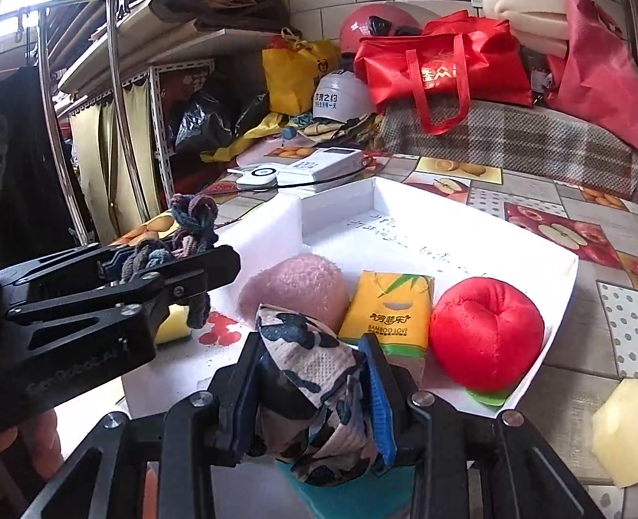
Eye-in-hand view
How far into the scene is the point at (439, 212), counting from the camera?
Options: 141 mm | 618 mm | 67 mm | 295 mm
295 mm

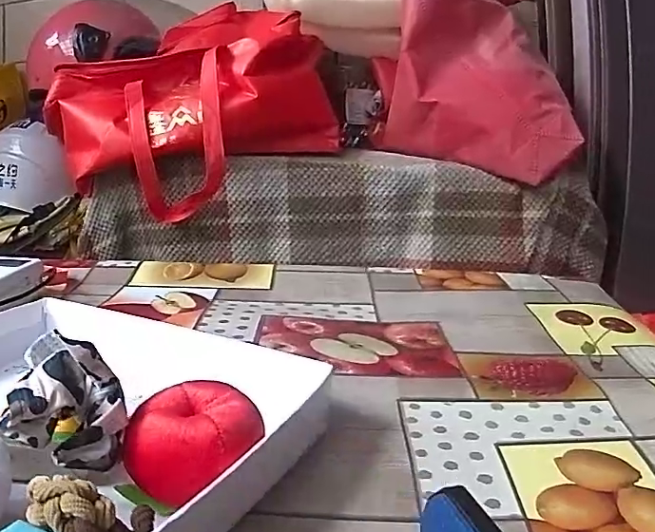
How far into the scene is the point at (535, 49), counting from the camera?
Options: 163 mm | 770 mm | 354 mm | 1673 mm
770 mm

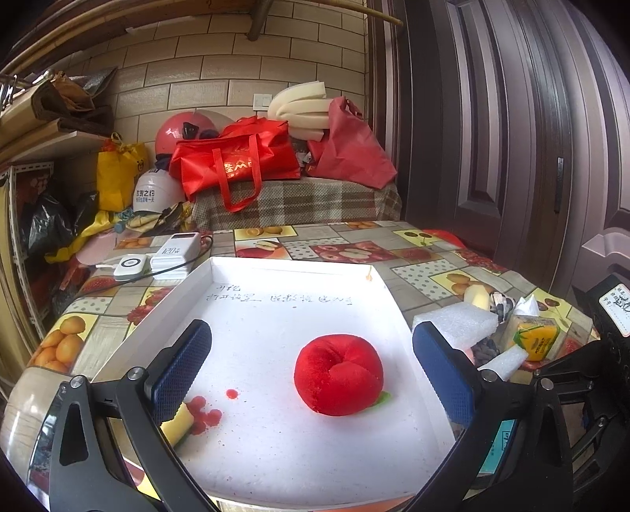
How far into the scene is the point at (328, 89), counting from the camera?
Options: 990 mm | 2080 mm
990 mm

